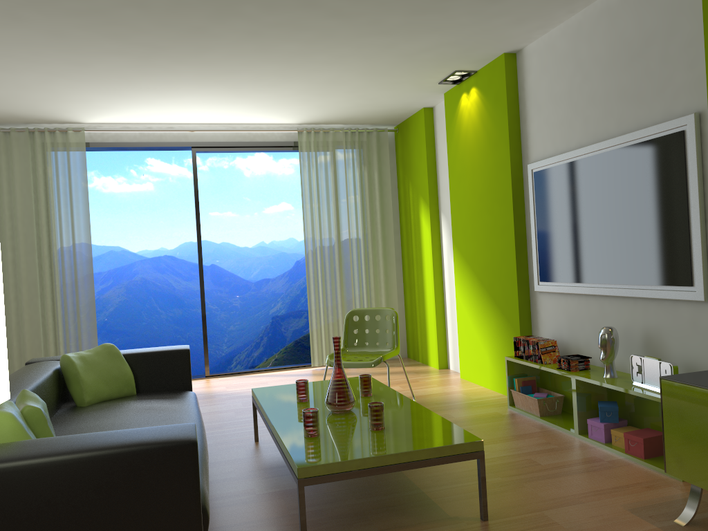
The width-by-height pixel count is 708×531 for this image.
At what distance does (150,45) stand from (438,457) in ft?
10.4

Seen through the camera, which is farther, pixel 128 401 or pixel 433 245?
pixel 433 245

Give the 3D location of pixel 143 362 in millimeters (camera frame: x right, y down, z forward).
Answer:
(-1390, 641, 4048)

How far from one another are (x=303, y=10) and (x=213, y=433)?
2830mm

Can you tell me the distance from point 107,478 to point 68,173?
4.88 m

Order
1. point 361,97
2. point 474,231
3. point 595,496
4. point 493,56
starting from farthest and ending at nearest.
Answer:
point 361,97 > point 474,231 > point 493,56 > point 595,496

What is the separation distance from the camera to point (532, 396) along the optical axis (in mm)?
4248

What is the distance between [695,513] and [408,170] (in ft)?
15.4

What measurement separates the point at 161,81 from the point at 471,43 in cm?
239

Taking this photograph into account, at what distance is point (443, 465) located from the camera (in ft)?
11.0

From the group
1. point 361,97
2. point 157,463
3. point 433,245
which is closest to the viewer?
point 157,463

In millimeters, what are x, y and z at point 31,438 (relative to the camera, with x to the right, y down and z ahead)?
(-1086, 583, 2064)

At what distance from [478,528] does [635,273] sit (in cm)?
178

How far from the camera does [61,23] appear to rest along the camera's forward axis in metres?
3.60

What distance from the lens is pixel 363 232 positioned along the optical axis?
6.74 m

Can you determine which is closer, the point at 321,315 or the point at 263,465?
the point at 263,465

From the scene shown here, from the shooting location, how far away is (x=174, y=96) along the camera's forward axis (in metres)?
5.24

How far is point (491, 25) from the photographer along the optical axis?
4.03m

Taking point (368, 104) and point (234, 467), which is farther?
point (368, 104)

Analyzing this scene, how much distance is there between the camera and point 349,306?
264 inches

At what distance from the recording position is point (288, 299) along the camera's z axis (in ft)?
41.8

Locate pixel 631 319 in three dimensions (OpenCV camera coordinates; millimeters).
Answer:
(1628, 318, 3597)

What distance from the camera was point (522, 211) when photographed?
182 inches
